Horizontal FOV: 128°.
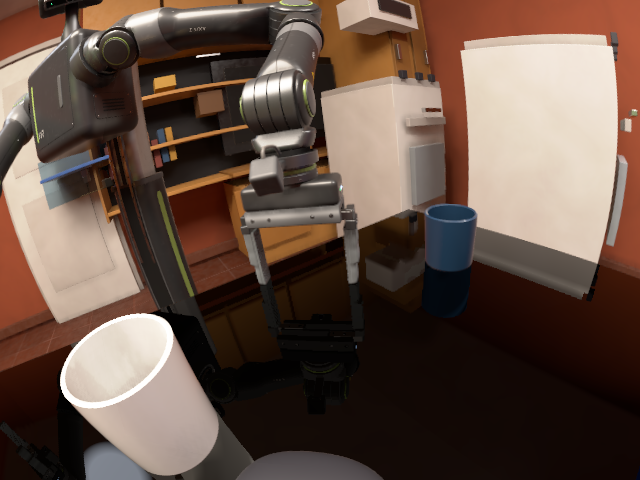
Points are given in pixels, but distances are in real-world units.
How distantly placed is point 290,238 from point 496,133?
163.0 cm

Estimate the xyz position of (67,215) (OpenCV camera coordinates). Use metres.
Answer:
(-1.817, -0.176, 1.501)

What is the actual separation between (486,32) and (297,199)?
2266mm

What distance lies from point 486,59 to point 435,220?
113.1 centimetres

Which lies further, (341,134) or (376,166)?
(341,134)

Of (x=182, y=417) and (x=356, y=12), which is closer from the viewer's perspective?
(x=182, y=417)

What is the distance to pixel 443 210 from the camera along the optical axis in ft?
1.206

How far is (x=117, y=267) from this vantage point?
1.825 m

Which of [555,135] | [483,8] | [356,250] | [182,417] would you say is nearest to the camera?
[182,417]

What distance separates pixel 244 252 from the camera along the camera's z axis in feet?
7.820

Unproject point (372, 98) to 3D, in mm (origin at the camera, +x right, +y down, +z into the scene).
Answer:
(314, -847, 1560)

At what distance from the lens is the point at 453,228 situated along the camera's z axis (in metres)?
0.310

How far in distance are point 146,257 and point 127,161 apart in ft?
0.972

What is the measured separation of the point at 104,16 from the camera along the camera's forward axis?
44.79 inches

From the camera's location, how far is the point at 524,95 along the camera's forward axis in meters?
0.859

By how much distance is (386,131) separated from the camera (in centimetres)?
157.3

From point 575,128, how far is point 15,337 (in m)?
3.892

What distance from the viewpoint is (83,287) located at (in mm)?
1679

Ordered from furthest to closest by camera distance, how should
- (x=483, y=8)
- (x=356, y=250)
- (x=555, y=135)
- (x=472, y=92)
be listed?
(x=483, y=8) > (x=472, y=92) > (x=555, y=135) > (x=356, y=250)

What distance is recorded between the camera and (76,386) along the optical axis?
122 mm

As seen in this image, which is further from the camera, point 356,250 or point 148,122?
point 148,122

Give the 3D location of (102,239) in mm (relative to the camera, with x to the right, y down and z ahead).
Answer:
(-1610, -4, 1705)

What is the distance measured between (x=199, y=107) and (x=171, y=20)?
5.071ft
